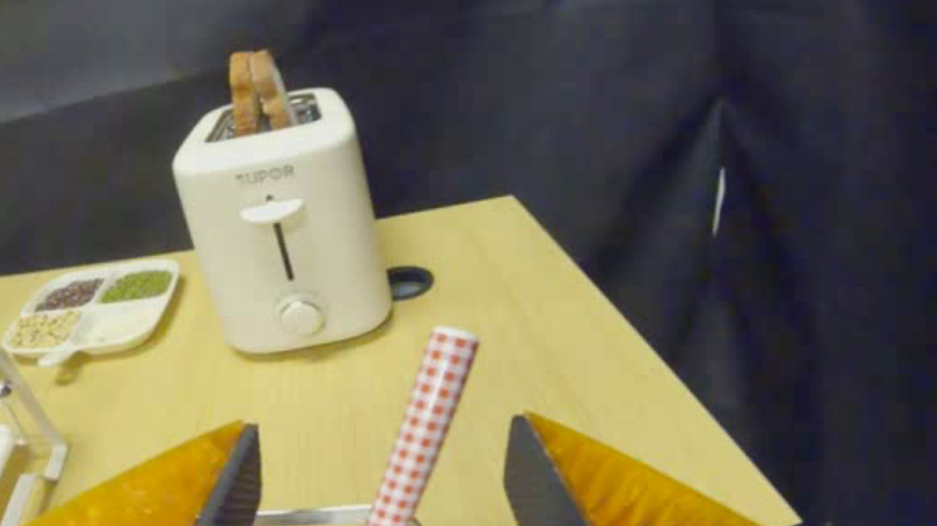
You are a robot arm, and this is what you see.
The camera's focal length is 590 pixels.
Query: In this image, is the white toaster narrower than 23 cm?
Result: Yes
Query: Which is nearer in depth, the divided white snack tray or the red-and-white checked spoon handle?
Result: The red-and-white checked spoon handle
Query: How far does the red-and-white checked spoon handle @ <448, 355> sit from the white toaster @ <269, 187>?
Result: 25.6 cm
